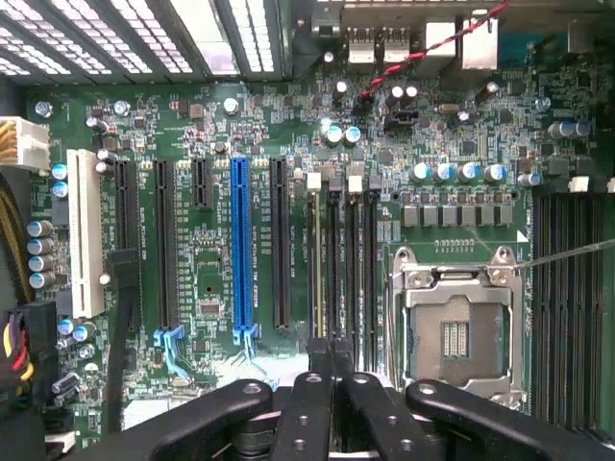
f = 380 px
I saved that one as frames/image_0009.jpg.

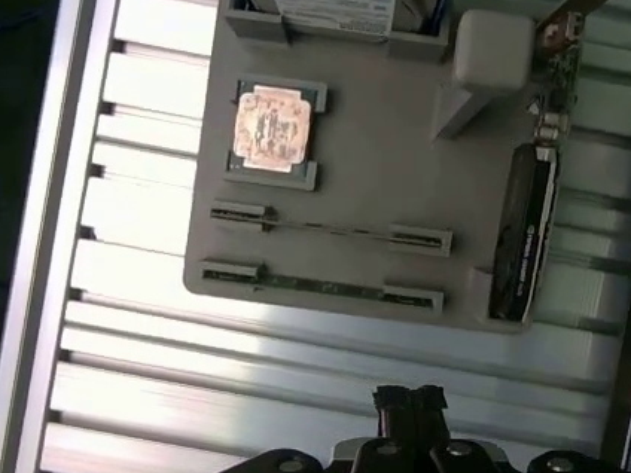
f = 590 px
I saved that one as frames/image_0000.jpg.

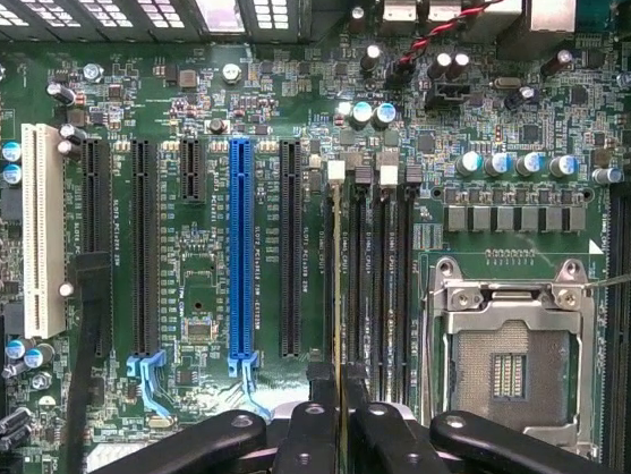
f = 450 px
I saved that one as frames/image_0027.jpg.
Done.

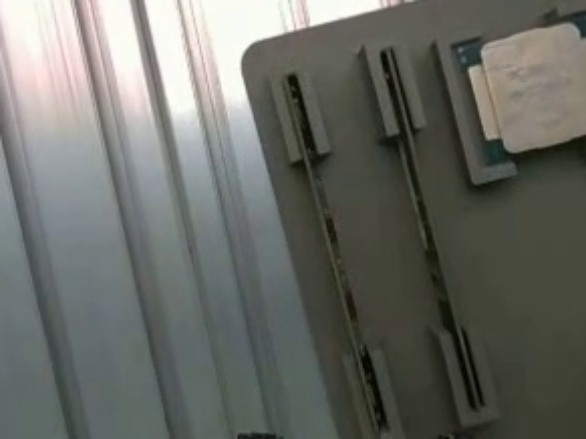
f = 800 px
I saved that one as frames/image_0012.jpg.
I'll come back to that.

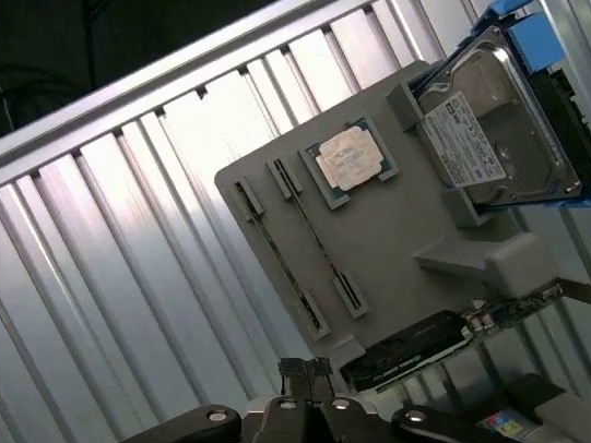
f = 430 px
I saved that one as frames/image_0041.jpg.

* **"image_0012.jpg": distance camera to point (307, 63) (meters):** 0.307
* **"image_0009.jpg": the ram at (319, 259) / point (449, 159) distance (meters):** 0.090
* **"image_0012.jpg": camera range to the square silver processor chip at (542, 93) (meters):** 0.294
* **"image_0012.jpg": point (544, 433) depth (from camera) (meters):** 0.309
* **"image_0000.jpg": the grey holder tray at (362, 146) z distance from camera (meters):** 0.359
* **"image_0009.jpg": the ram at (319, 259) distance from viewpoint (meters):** 0.206
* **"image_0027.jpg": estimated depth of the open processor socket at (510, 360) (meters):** 0.194
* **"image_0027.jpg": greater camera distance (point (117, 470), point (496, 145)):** point (496, 145)
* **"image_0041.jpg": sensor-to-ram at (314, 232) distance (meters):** 0.350
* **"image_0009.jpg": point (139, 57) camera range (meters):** 0.173
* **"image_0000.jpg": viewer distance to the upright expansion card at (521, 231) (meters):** 0.283
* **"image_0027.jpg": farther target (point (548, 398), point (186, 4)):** point (548, 398)
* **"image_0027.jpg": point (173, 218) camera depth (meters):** 0.191
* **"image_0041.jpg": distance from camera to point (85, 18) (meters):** 1.096
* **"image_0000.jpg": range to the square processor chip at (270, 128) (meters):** 0.351
